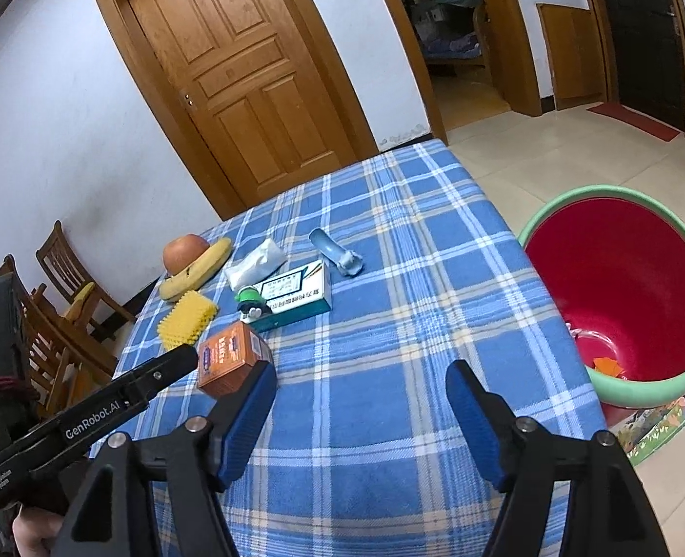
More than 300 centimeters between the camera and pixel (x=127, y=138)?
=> no
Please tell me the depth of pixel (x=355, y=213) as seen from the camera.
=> 35.4 centimeters
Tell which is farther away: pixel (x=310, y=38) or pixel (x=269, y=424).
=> pixel (x=310, y=38)
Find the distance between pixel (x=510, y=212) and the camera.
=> 105.5 centimeters
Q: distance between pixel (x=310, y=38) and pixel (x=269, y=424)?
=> 179.9 centimeters
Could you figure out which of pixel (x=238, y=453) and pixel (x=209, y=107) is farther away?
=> pixel (x=209, y=107)
